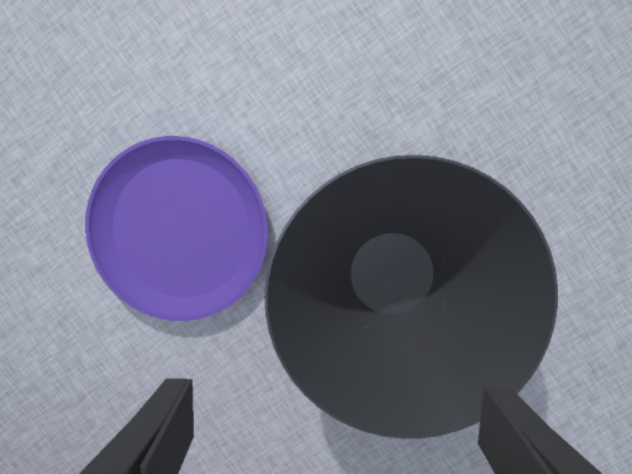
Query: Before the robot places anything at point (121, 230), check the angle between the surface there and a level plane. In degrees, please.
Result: 0
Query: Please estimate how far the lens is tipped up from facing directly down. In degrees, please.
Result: 7
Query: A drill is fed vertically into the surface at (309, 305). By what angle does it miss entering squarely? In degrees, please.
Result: 58
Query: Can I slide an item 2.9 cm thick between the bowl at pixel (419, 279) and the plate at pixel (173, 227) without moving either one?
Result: Yes.
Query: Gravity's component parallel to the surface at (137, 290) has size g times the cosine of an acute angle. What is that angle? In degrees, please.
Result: 56
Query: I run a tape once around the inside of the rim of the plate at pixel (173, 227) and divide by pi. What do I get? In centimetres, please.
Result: 12.9
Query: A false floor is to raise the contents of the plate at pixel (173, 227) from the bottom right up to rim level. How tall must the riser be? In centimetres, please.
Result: 1.0
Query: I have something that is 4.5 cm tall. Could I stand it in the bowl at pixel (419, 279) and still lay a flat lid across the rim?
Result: Yes.
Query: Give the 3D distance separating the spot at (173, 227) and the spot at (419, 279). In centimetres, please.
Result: 18.6
